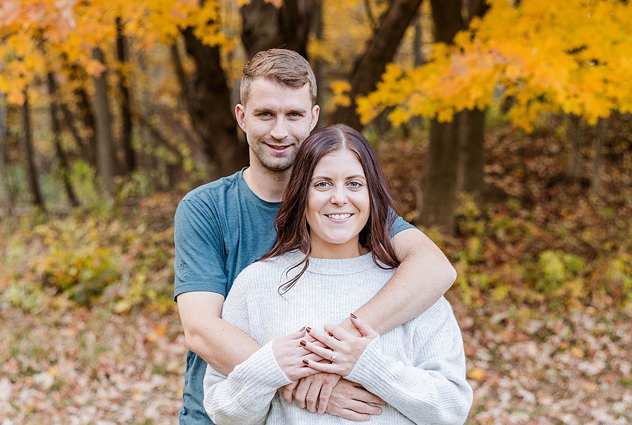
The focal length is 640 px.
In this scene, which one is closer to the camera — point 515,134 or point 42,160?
point 515,134

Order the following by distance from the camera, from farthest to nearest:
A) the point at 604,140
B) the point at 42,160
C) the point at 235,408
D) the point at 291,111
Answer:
the point at 42,160, the point at 604,140, the point at 291,111, the point at 235,408

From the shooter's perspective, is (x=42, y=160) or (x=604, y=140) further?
(x=42, y=160)

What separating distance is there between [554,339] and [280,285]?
18.4 feet

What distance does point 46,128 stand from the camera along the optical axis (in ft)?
68.1

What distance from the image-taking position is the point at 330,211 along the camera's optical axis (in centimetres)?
193

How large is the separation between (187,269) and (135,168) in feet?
39.7

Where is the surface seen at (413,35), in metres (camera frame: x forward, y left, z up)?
(16.01, -2.44, 4.39)

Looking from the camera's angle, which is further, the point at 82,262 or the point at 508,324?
the point at 82,262

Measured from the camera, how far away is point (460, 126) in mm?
8862

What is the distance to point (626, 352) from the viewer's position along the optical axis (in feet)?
21.2

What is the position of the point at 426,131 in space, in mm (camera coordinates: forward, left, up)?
(14084, -2418, 1780)

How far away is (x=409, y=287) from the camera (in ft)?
6.19

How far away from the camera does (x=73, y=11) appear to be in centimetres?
546

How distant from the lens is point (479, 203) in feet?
32.8

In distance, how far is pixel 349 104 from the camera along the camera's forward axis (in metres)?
6.74

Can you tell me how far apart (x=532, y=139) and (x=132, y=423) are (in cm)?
959

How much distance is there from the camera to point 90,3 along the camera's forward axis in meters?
5.70

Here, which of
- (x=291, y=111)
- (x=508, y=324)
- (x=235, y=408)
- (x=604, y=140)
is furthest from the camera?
(x=604, y=140)

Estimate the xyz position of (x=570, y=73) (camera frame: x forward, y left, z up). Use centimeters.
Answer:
(519, -205, 111)

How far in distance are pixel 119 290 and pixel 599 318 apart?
5.68 meters

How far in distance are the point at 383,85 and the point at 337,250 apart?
418 cm

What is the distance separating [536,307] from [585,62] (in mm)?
3139
